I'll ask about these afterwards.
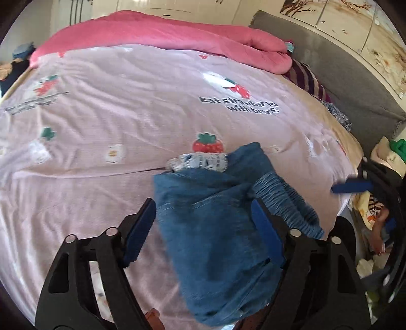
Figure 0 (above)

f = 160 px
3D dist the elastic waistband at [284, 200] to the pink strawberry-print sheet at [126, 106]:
12 inches
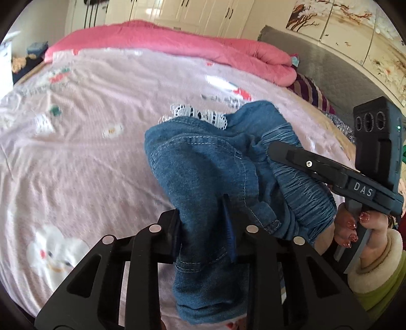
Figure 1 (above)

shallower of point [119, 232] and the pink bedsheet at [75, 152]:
Point [119, 232]
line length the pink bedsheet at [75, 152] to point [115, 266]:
7 inches
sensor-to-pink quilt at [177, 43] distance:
21 inches
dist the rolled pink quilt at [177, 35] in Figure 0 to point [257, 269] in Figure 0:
29 inches
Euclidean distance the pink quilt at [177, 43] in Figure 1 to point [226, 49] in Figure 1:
10 inches
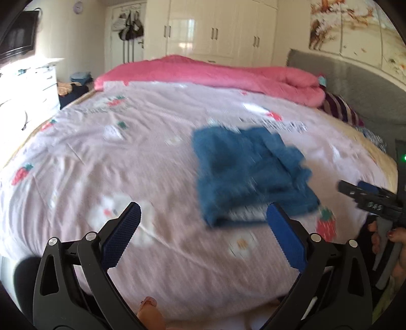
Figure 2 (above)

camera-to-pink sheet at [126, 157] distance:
10 inches
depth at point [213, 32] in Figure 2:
78 inches
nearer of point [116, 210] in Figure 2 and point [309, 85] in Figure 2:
Point [116, 210] in Figure 2
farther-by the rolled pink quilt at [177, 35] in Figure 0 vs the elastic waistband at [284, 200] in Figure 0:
13 inches
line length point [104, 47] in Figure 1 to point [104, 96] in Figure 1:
17 inches
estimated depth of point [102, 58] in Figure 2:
85 inches
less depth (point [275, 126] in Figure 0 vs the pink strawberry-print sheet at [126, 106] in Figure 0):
The pink strawberry-print sheet at [126, 106] in Figure 0
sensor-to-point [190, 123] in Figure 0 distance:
11 inches
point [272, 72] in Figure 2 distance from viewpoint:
40 inches
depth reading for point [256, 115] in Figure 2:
19 inches
